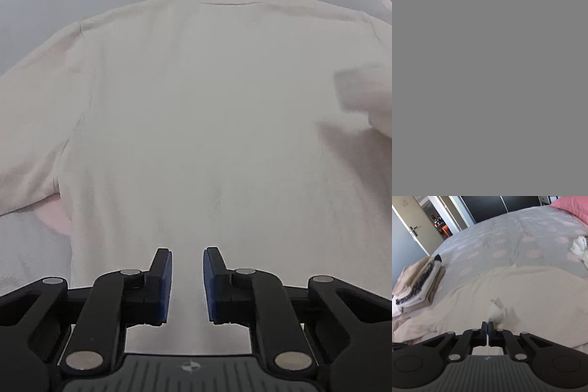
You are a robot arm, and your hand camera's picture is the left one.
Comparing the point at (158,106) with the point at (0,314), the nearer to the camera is the point at (0,314).
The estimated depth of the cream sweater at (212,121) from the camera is two hundred ninety-four millimetres.
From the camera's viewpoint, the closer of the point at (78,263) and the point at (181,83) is the point at (78,263).
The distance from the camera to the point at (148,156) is two hundred seventy-one millimetres.
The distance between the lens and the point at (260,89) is three hundred nineteen millimetres.
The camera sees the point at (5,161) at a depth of two hundred forty-eight millimetres.
